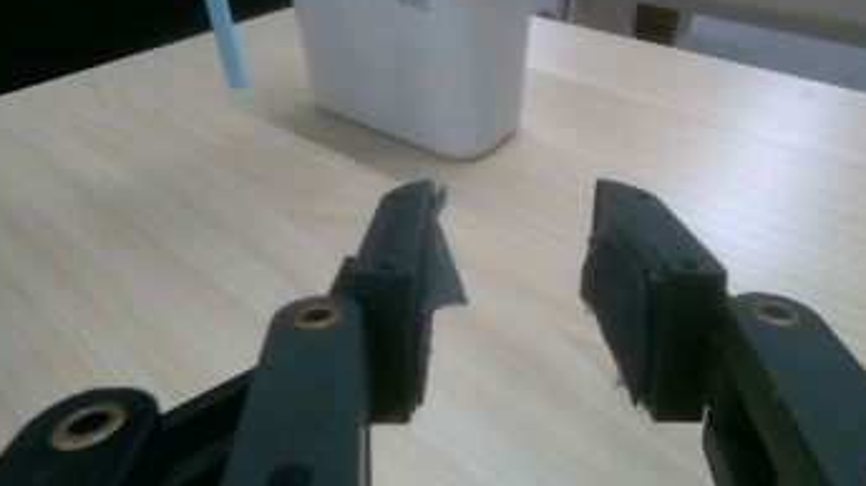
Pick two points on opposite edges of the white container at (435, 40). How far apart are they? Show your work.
Physical size ≈ 14.2 cm
Edge pixels: (299, 27), (525, 49)
Apparent size = sqrt((525 - 299)^2 + (49 - 27)^2) = 227 px
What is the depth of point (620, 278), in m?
0.086
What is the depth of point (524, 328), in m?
0.225
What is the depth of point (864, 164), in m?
0.324
